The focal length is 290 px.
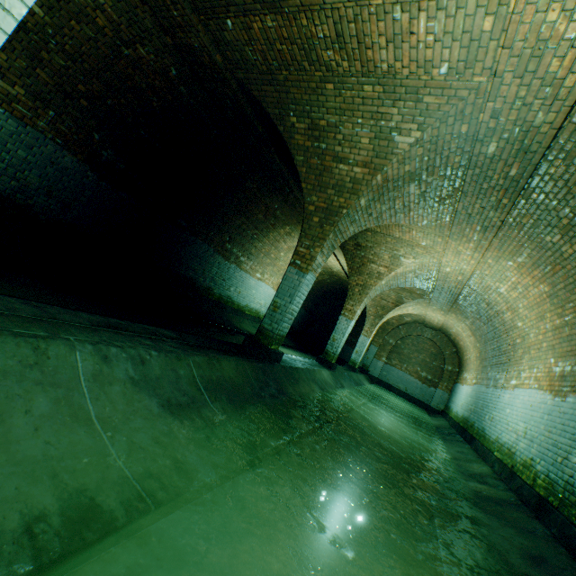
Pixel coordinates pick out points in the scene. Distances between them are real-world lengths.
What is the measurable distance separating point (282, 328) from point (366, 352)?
14630mm

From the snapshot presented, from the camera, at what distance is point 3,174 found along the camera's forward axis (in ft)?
17.1

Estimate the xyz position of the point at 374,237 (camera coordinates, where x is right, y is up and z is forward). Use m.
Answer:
(2.67, 1.56, 8.84)

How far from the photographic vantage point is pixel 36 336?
77.4 inches

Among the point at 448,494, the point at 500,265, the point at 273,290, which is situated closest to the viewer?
the point at 448,494

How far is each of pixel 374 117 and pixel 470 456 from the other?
25.4 ft

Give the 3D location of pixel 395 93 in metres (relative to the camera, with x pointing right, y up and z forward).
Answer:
(1.49, 2.70, 3.99)

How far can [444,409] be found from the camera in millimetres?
16109

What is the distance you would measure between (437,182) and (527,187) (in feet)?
4.24

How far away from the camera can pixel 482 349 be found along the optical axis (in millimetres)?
11219

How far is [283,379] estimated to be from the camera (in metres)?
5.34

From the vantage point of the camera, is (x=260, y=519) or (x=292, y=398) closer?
(x=260, y=519)

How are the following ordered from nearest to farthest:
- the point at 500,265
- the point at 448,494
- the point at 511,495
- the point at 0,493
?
1. the point at 0,493
2. the point at 448,494
3. the point at 511,495
4. the point at 500,265

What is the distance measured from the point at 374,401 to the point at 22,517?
11.6 meters

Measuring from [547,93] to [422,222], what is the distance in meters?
3.53

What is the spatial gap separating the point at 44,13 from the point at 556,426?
34.9 feet

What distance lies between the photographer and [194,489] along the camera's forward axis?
73.2 inches

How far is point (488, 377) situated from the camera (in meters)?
9.85

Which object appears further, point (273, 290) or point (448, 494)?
point (273, 290)

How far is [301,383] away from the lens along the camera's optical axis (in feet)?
19.7

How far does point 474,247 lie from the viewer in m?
6.64

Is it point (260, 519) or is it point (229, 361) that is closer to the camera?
point (260, 519)

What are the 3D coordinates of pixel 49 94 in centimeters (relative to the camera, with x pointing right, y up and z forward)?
(-438, 354, 528)
